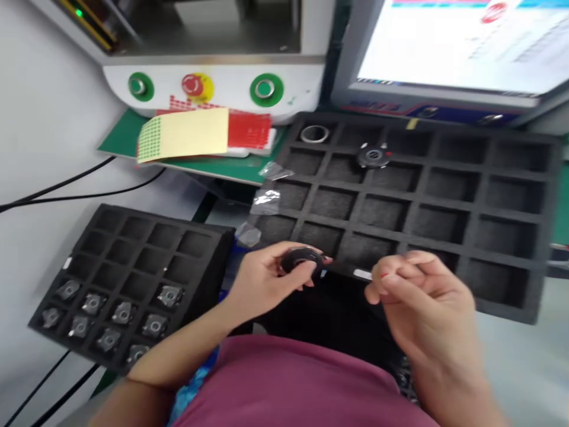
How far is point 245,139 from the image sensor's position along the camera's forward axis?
321 millimetres

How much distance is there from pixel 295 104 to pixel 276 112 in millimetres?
34

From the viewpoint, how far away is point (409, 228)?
260mm

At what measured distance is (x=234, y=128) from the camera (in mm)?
325

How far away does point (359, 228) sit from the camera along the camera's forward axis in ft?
0.868

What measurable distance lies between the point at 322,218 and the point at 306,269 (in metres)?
0.105

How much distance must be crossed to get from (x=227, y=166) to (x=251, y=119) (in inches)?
4.59

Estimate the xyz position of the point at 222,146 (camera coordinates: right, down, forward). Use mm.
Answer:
(-109, -156, 324)

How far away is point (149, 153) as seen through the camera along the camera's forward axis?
0.349m

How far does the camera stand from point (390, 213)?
283 mm

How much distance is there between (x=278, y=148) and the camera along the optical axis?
31.6 cm

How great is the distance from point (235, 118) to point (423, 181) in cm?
32.4

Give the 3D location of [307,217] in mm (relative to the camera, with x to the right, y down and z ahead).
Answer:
(31, 7, 270)

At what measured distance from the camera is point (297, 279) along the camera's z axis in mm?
182

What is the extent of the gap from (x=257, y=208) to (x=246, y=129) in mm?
190

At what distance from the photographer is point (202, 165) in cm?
36.3

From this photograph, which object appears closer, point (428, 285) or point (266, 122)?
point (428, 285)

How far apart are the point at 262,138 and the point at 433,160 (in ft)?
0.828

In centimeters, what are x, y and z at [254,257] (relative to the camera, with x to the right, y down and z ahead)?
(-3.2, 6.2, 19.8)
